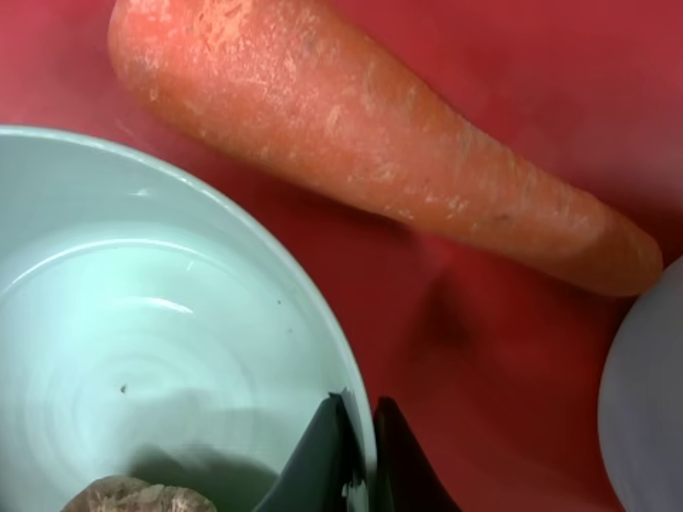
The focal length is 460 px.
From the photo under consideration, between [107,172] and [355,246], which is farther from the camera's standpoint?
[355,246]

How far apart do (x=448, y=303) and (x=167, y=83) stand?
83 millimetres

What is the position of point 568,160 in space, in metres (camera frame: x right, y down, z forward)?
(0.060, -0.025, 0.119)

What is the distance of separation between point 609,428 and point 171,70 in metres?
0.13

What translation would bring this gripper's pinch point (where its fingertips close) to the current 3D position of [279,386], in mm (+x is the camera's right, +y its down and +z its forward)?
(-19, -3, 16)

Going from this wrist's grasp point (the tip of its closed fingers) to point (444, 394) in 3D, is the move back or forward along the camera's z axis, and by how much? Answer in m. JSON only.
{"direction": "forward", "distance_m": 0.029}

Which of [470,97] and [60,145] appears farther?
[470,97]

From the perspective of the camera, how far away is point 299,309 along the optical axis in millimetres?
99

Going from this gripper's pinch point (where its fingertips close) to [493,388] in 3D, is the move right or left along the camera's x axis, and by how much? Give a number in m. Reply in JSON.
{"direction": "right", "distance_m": 0.038}

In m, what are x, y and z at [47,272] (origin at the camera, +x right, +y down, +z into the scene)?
(-0.066, 0.004, 0.107)

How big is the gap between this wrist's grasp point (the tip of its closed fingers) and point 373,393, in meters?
0.03

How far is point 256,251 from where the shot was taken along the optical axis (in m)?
0.10

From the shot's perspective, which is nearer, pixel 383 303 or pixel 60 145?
pixel 60 145

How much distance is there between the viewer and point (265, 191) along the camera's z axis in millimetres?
115

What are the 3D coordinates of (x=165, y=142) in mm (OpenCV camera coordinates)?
(-42, -27, 112)

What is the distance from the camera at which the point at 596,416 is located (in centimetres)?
12.7

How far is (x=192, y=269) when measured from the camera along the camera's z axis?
0.354 feet

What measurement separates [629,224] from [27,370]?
147 millimetres

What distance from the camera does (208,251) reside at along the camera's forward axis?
0.348 feet

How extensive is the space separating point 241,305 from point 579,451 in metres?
0.10

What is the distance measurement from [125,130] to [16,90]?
0.083ft

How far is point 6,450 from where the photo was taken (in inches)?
4.45

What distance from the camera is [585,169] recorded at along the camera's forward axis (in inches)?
4.72

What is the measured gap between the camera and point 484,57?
0.12m
